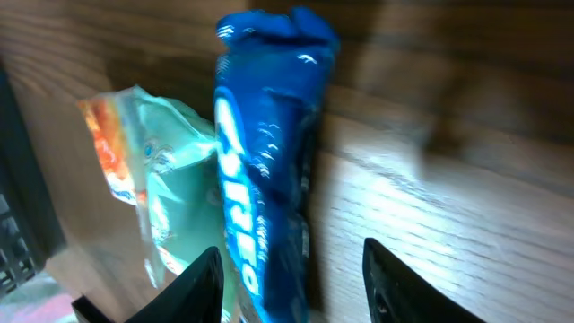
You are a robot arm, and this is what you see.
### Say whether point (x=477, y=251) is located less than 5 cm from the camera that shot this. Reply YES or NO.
NO

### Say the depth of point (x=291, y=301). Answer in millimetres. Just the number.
130

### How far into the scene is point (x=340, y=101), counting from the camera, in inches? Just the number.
4.7

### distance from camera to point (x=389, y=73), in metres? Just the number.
0.105

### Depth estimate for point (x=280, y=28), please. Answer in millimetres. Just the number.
100

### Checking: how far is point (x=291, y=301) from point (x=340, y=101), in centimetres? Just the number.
9.0

